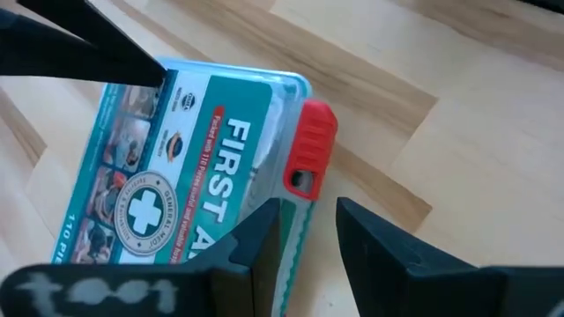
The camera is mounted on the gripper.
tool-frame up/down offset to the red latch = Up: 0.023 meters.
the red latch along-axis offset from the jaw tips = 0.011 meters.
